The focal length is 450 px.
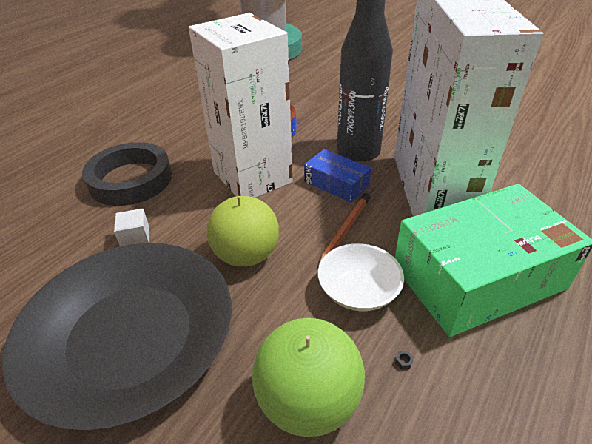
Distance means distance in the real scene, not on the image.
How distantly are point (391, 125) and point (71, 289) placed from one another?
0.474 m

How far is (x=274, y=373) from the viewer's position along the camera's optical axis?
298 millimetres

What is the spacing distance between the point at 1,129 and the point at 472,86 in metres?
0.671

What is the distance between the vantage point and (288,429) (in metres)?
0.303

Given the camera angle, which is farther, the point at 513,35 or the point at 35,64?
the point at 35,64

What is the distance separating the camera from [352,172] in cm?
53.0

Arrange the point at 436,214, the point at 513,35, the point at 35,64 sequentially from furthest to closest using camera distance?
the point at 35,64 > the point at 436,214 > the point at 513,35

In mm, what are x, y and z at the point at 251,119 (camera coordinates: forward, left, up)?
(477, 47, 109)

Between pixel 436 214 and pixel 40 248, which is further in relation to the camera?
pixel 40 248

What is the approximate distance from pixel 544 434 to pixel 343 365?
165 millimetres

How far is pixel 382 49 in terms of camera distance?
50.3 cm

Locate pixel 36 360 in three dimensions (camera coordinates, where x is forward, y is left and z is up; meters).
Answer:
(0.370, 0.214, -0.114)

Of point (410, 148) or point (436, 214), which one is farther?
point (410, 148)

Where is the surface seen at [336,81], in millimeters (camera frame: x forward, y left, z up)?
(781, -70, 245)

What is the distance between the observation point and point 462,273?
364 mm

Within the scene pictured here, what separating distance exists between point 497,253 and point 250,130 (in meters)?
0.273

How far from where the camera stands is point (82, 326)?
0.405m

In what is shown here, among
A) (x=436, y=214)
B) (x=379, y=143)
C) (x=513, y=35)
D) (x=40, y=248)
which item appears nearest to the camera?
(x=513, y=35)

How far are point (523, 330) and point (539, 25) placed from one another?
32.60 inches

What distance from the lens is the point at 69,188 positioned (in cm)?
56.7

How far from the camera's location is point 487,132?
400mm

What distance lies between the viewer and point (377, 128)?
22.39 inches

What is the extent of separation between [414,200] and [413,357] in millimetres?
194
